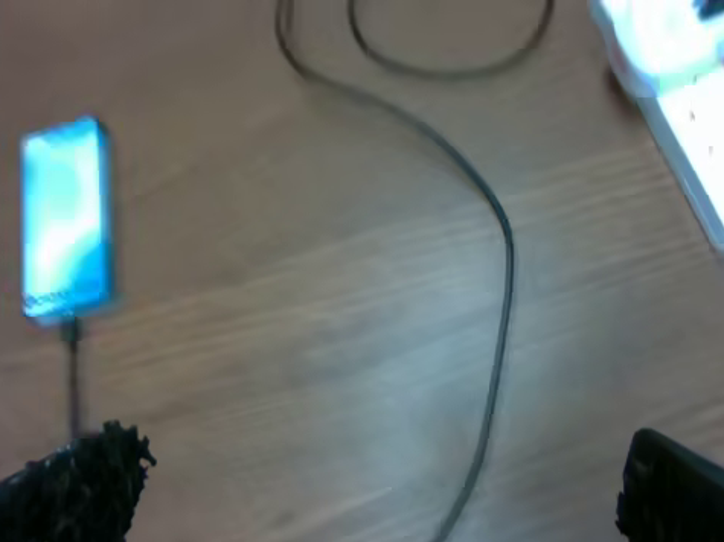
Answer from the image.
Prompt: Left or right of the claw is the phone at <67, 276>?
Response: Left

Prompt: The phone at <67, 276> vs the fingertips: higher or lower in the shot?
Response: Higher

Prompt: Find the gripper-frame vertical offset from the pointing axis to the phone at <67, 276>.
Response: Down by 88 mm

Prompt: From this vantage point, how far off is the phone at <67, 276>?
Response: ~377 mm

